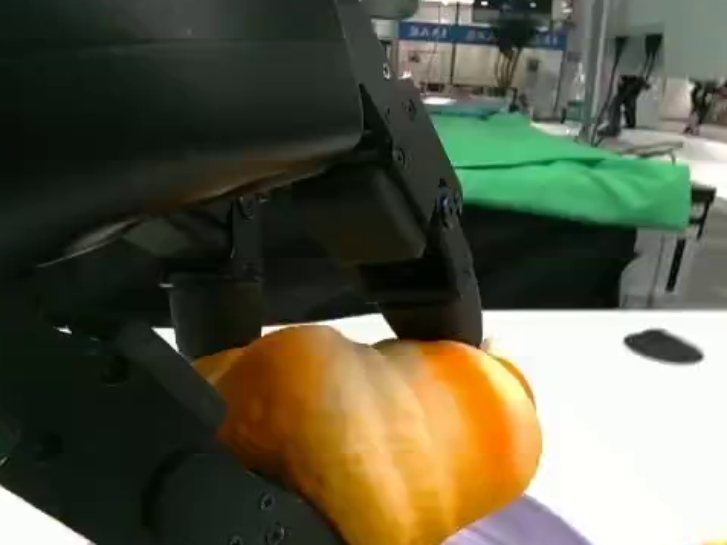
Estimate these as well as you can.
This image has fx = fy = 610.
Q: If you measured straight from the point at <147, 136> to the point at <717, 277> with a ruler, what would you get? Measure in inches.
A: 33.0
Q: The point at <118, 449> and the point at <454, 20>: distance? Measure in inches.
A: 195.0
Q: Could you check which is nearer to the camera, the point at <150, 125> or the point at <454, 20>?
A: point at <150, 125>
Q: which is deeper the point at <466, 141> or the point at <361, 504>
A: point at <466, 141>
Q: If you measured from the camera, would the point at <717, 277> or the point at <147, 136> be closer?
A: point at <147, 136>
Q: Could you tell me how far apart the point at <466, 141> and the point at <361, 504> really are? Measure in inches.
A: 33.3
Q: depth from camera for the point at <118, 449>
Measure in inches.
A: 3.3
